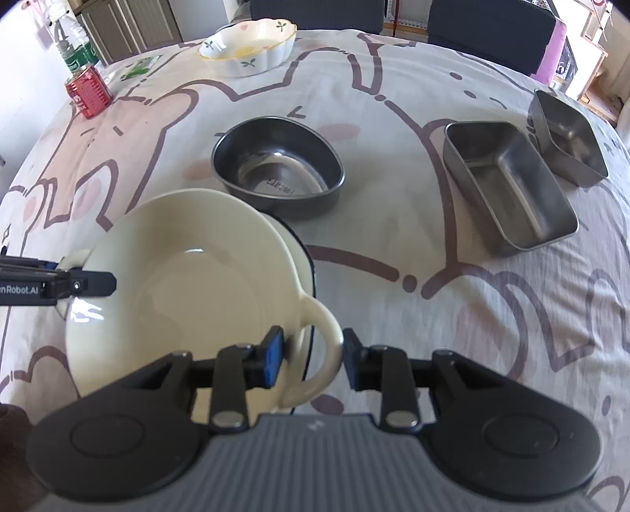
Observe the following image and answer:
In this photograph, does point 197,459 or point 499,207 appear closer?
point 197,459

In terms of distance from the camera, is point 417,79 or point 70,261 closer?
point 70,261

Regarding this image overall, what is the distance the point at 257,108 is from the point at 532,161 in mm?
309

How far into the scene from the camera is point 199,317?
0.18 m

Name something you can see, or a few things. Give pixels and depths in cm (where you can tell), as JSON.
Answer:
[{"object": "green-labelled bottle", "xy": [75, 51]}, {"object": "flower-print ceramic dish", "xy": [248, 43], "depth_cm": 35.8}, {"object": "cream two-handled bowl", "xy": [189, 284], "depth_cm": 18.5}, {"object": "round steel bowl", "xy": [280, 169], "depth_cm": 25.9}]

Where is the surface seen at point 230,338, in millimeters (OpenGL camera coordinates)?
(-53, -43, -172)

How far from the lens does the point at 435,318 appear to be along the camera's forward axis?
8.19 inches

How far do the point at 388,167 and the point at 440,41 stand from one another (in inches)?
31.39

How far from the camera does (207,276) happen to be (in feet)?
0.60

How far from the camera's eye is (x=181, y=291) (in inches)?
7.25

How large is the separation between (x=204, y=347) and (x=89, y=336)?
88mm

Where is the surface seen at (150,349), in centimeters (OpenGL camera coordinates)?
(-11.8, -5.8, -17.8)

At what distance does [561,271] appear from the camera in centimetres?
21.3

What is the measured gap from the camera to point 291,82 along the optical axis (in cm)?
31.9

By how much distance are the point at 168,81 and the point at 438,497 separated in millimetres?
535

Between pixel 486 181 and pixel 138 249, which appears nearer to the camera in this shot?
pixel 138 249

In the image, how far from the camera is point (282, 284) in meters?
0.15

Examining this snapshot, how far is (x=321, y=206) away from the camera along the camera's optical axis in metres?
0.22
